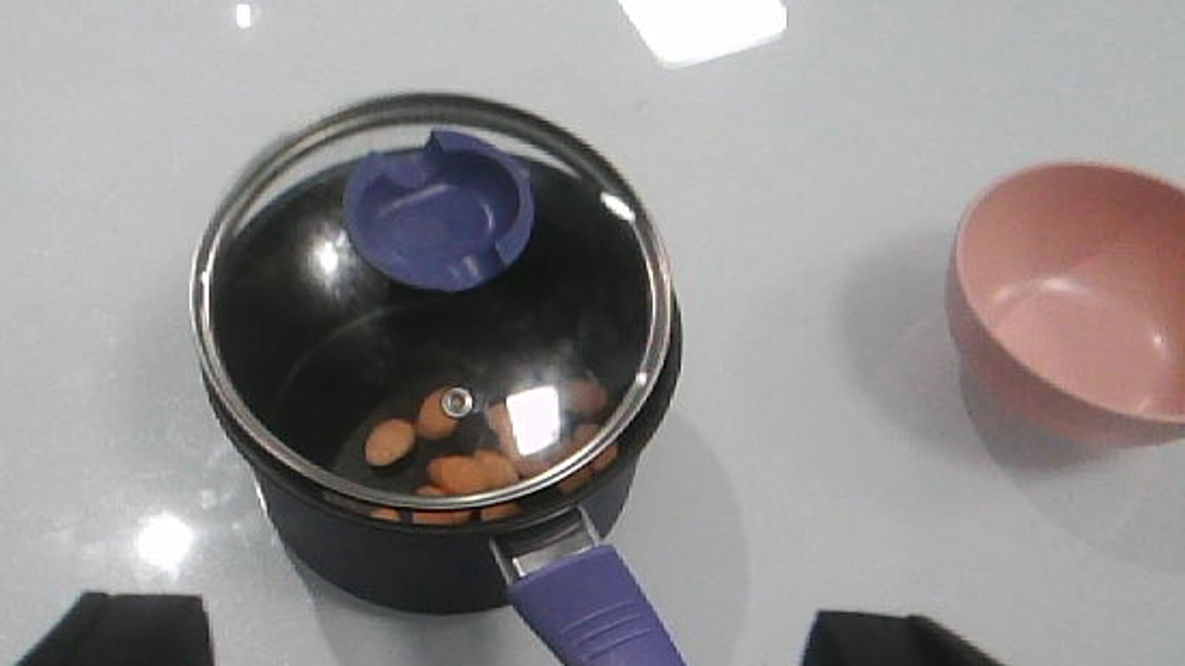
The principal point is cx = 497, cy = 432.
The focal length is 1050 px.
Q: I need the 3D location of the lid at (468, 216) in the camera's coordinate frame (x right, y down, z forward). What is it in centimeters?
A: [-0.9, -6.9, 33.9]
